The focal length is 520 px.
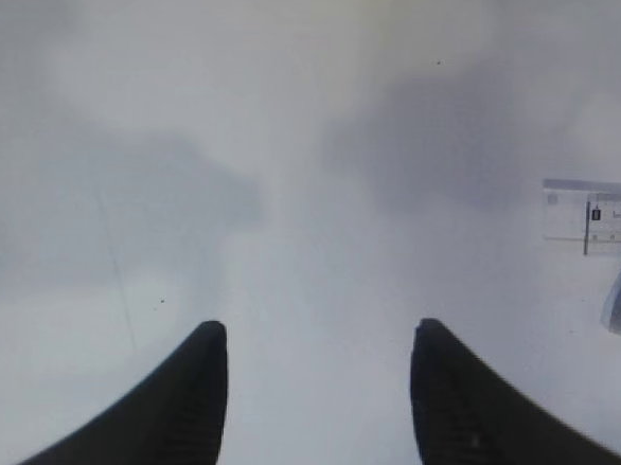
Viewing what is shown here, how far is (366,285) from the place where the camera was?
0.25 meters

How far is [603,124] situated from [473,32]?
0.08 metres

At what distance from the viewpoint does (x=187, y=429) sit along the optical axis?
3.46 inches

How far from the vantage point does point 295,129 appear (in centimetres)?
24.4

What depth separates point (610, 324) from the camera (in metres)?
0.27

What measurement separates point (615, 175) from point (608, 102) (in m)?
0.04

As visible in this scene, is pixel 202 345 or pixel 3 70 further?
pixel 3 70

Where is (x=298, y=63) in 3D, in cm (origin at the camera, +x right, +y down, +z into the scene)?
(-0.6, -8.0, 24.3)

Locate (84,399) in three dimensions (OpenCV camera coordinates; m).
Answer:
(-0.101, 0.075, 0.237)

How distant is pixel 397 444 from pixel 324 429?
0.04 metres

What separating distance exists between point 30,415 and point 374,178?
0.19 m

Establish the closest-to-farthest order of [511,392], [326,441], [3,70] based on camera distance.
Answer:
[511,392], [3,70], [326,441]

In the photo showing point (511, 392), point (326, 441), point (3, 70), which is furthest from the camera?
point (326, 441)

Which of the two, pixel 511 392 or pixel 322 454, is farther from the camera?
pixel 322 454

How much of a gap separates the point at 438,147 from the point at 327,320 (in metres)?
0.10

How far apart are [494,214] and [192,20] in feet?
0.56

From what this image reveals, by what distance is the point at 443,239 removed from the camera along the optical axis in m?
0.26

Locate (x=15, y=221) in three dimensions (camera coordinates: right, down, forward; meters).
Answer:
(-0.129, -0.005, 0.229)

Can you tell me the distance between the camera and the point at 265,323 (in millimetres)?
246

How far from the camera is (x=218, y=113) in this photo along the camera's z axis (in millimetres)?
239

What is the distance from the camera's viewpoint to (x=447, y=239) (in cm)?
25.7

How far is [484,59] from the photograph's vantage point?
0.839 feet

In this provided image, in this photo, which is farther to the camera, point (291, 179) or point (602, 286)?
point (602, 286)
